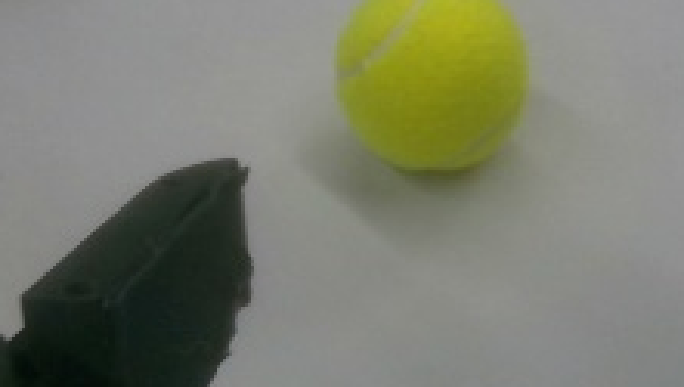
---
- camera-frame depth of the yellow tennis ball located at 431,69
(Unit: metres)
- 0.200 m
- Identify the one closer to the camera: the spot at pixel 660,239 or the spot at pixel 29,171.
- The spot at pixel 660,239
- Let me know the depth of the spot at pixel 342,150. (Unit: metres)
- 0.257 m
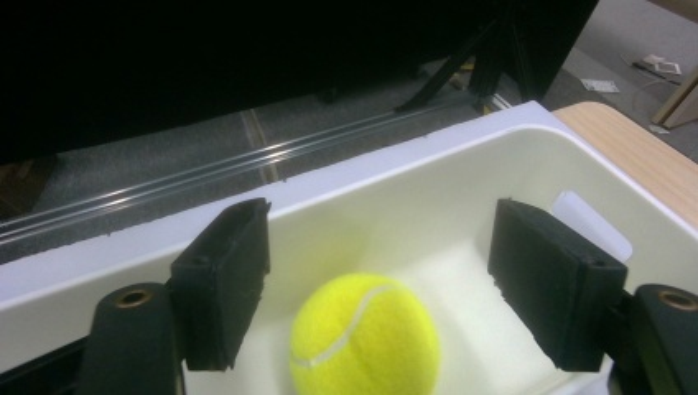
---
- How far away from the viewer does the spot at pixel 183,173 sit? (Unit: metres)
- 1.142 m
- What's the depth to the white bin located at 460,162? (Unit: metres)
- 0.166 m
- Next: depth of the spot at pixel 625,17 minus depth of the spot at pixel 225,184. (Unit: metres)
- 0.769 m
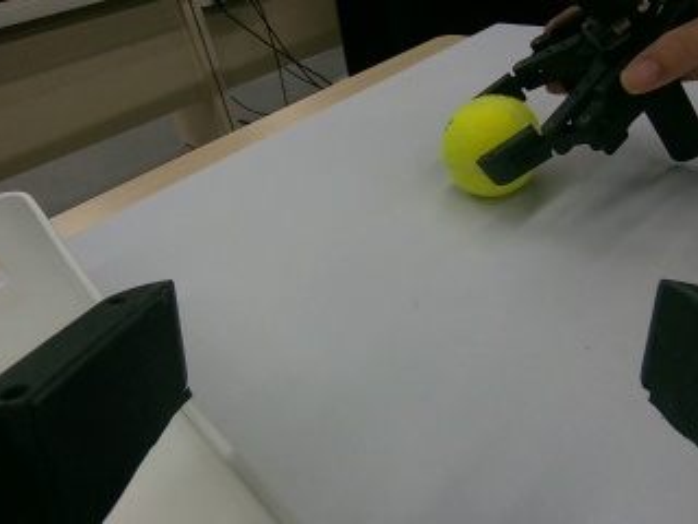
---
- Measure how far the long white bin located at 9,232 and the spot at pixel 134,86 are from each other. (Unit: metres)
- 1.468 m
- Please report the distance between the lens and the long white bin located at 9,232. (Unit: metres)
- 0.248 m
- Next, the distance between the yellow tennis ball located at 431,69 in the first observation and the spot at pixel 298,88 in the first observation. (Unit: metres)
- 0.094 m
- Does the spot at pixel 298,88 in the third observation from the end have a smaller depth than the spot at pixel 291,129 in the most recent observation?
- Yes
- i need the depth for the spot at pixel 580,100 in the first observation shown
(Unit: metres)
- 0.269 m
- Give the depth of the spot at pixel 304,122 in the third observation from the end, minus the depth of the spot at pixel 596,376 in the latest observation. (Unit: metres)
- 0.055 m
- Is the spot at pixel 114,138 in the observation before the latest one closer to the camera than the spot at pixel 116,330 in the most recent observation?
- No
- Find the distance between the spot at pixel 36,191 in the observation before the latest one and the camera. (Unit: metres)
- 1.091 m
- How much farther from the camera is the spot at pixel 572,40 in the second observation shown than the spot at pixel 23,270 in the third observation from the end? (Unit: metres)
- 0.827 m
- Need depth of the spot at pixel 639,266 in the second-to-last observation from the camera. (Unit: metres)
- 0.156 m
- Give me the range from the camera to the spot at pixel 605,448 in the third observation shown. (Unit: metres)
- 0.188 m
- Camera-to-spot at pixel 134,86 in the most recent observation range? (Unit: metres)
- 1.519 m
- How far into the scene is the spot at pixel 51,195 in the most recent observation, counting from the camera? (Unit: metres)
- 1.942 m
